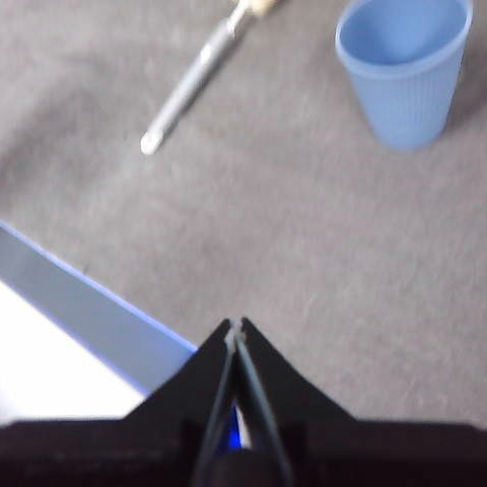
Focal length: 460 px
- From the wrist camera, does the cup at [401, 48] show up left or right of the gripper?
- right
- What's the end-effector-frame vertical offset between the gripper's line and the cup at [401, 48]?
- up: 8 centimeters
- Along the approach direction, how far must the gripper still advance to reach the cup at [401, 48]?
- about 26 centimeters
